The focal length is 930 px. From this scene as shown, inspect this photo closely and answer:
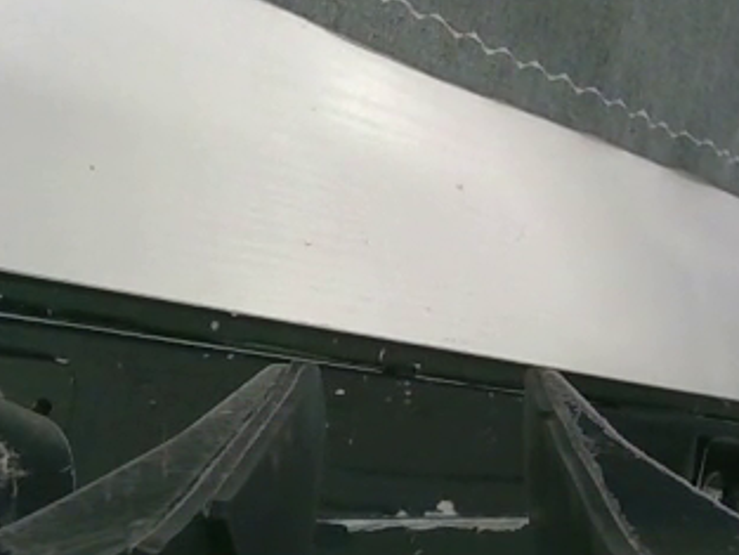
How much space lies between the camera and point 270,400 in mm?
124

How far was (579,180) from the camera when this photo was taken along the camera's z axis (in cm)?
45.6

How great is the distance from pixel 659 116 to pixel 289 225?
0.809 ft

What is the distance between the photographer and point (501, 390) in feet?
1.445

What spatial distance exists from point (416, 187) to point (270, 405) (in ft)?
0.894

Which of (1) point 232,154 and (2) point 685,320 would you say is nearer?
(1) point 232,154

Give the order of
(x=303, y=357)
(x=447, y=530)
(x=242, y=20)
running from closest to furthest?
1. (x=242, y=20)
2. (x=303, y=357)
3. (x=447, y=530)

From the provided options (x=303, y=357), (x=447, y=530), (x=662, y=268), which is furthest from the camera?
(x=662, y=268)

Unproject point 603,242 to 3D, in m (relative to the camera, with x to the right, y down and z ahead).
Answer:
(0.123, -0.019, 0.476)

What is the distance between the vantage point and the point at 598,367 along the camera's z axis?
489 millimetres

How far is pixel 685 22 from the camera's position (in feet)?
1.626

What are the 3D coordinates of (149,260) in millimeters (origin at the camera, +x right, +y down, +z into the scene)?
(-72, -5, 314)

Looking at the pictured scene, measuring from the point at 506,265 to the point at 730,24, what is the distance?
22.9 centimetres

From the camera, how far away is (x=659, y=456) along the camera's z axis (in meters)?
0.547

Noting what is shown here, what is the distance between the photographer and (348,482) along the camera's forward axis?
1.259 feet

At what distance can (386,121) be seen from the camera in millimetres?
371

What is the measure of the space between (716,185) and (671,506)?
0.495m

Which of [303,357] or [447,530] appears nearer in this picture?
[303,357]

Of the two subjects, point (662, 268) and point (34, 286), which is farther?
point (662, 268)

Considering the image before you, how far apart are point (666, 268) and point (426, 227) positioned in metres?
0.194

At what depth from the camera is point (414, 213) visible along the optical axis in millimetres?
387

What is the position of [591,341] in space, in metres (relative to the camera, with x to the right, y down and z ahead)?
(0.118, 0.034, 0.482)

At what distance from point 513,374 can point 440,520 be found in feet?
0.256
